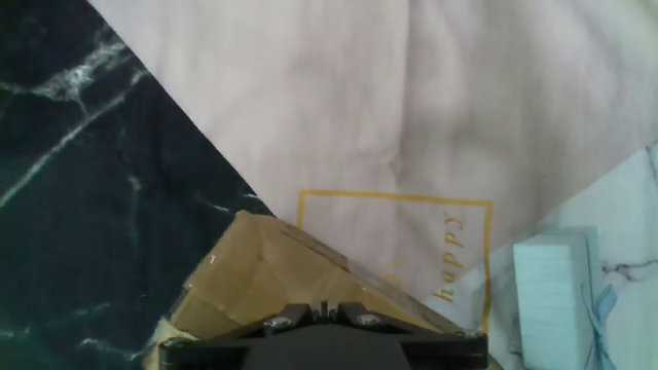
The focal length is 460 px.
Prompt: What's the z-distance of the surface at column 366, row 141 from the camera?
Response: About 41.8 cm from the camera.

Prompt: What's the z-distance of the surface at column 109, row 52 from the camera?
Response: About 42.9 cm from the camera.

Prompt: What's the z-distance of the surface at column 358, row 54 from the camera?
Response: About 42.2 cm from the camera.

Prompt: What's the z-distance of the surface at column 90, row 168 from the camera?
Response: About 42.3 cm from the camera.

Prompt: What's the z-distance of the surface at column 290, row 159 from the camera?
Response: About 42.0 cm from the camera.

